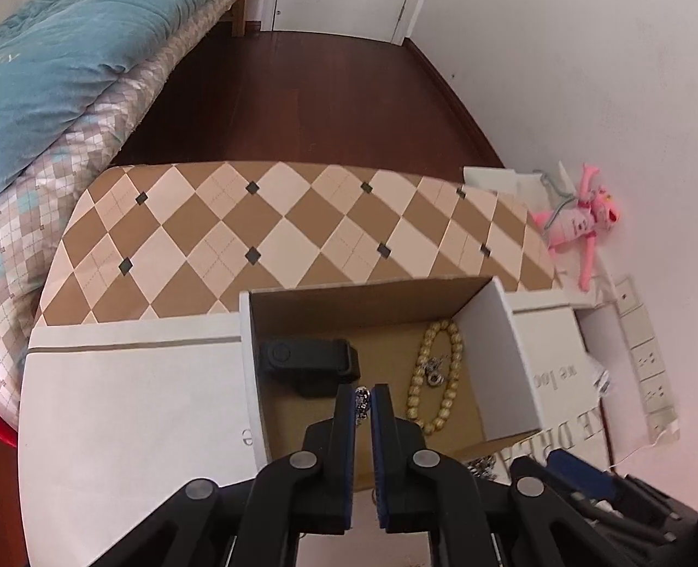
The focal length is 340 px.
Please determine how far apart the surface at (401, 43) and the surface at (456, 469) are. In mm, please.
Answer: 2493 millimetres.
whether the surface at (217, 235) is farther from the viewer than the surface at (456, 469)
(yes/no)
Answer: Yes.
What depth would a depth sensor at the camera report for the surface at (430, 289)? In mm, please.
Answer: 235 millimetres.
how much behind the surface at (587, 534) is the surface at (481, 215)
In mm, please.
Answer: 336 millimetres.
